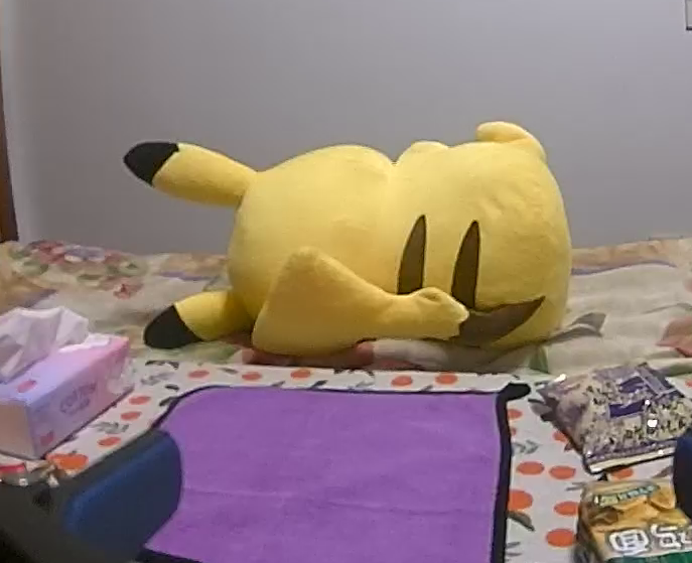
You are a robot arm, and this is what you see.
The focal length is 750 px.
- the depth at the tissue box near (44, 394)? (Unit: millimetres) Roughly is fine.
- around 580 mm
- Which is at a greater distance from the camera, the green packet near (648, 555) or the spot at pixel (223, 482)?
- the spot at pixel (223, 482)
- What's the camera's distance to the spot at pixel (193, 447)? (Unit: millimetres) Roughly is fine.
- around 585 mm
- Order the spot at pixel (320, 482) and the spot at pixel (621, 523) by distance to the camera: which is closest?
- the spot at pixel (621, 523)
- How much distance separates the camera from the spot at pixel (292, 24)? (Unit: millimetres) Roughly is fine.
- around 1841 mm
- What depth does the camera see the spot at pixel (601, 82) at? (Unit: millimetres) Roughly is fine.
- around 1710 mm
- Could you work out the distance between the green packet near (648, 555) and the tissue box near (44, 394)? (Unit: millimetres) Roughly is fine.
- around 470 mm
